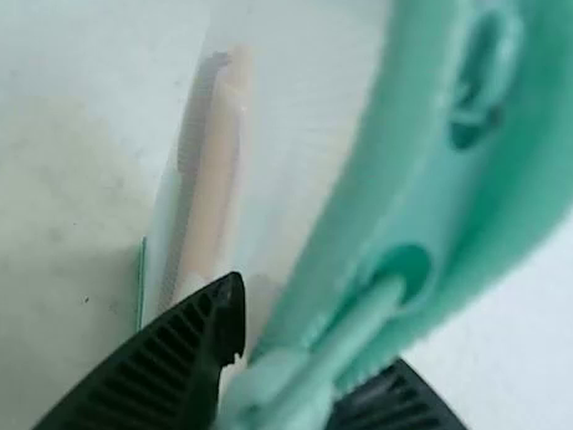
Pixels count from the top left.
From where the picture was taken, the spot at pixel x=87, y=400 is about 3.5 inches away.
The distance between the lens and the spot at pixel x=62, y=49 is 11.8 inches.
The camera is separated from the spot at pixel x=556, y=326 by 12.1 inches.
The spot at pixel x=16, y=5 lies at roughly 12.0 inches from the camera.
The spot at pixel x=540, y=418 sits 10.7 inches from the camera.
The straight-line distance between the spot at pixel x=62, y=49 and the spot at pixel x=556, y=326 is 12.1 inches.
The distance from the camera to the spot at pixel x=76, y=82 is 11.5 inches.
